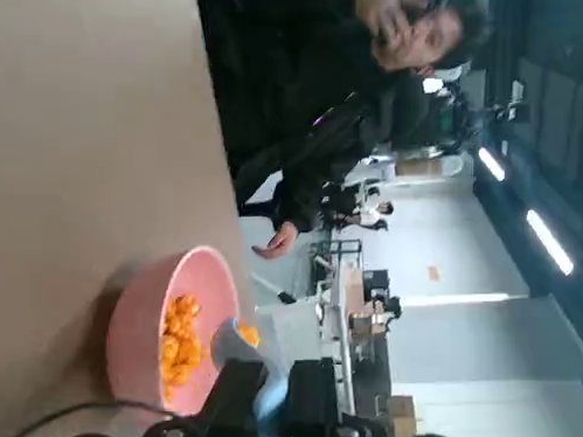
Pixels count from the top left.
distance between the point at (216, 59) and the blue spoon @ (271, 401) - 3 feet
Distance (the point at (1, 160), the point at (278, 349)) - 8 feet
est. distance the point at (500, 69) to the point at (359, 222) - 10 feet
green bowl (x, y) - not found
